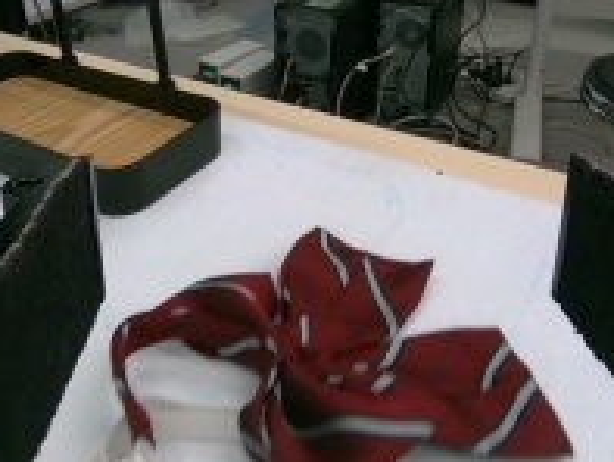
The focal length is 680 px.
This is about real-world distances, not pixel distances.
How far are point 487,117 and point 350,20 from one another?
0.50 m

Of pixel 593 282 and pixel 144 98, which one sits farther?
pixel 144 98

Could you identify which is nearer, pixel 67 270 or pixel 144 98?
pixel 67 270

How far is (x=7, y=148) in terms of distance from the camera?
37.1 cm

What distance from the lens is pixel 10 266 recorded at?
70mm

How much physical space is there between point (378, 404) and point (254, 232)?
0.482 feet

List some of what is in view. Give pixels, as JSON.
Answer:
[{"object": "bow tie", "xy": [347, 369]}]

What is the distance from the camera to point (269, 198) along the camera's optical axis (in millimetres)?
370

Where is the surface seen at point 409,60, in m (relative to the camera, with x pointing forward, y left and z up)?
(1.751, -0.264, 0.442)

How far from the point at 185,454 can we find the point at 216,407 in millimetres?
19

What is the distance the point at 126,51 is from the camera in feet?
7.75

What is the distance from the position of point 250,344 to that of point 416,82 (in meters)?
1.60

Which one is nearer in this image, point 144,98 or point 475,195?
point 475,195

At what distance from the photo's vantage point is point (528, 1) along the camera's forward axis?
8.914 feet

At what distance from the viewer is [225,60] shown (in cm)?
185.3

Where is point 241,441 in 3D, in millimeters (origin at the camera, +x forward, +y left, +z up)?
(227, 22, -69)

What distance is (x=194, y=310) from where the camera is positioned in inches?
10.88

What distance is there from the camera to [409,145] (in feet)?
1.51
